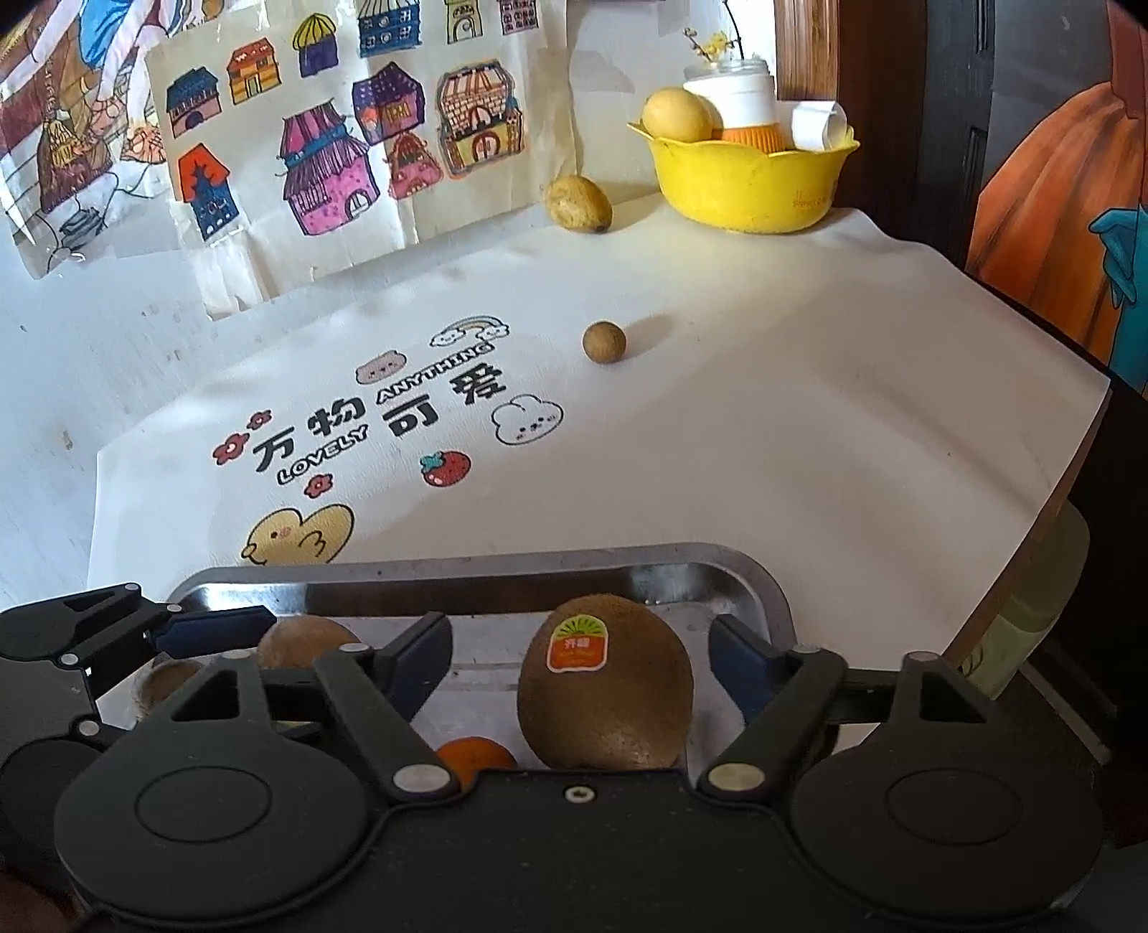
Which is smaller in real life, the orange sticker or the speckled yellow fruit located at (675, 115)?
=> the orange sticker
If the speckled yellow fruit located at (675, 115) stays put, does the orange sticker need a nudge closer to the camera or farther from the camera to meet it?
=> farther
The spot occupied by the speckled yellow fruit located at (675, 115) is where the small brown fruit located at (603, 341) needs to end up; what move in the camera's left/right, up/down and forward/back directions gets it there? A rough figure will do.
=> right 6 centimeters, up 22 centimeters and forward 3 centimeters
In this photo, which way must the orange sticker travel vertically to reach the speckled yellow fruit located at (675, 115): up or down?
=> up
